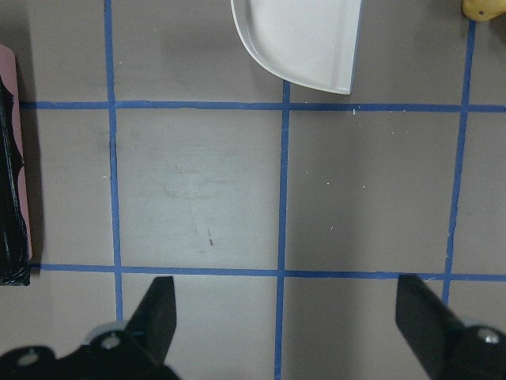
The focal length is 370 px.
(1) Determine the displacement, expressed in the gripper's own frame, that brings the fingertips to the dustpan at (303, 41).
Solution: 3.8 cm to the right / 16.0 cm up / 36.7 cm forward
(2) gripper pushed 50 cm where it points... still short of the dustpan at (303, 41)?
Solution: no
